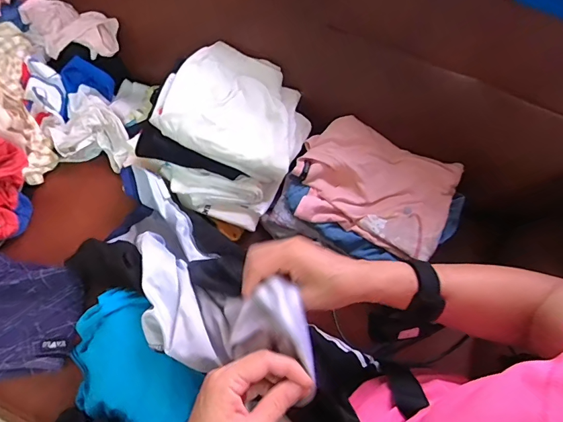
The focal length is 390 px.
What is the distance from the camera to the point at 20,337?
548mm

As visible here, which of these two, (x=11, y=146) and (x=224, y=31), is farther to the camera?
(x=224, y=31)

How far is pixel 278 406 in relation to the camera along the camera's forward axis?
312mm

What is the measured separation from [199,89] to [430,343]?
0.481 metres

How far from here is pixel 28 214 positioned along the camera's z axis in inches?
23.99

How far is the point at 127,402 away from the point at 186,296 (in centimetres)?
15.2

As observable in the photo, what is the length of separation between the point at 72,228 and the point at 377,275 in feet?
1.614

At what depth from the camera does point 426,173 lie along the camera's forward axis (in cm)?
60.2

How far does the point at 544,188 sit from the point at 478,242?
0.141 metres

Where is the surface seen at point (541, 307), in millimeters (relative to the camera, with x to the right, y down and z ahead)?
(253, 94, 380)

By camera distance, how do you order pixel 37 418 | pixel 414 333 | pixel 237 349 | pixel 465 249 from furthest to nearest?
pixel 465 249, pixel 37 418, pixel 414 333, pixel 237 349

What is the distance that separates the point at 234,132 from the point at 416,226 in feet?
0.977

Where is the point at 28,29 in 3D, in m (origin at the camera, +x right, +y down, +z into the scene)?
(-0.435, -0.313, 0.673)

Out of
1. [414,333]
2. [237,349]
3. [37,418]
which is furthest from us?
[37,418]

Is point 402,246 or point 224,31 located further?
point 224,31

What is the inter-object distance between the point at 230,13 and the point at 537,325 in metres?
0.673

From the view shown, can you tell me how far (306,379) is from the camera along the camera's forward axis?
1.071 ft

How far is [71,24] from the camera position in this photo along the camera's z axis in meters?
0.666

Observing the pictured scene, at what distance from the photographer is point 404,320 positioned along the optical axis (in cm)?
41.8

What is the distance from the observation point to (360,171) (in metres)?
0.588

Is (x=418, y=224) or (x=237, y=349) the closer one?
(x=237, y=349)

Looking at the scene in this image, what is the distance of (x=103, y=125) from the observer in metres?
0.638

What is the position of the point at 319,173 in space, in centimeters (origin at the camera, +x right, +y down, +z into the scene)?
(5.9, -5.8, 60.4)
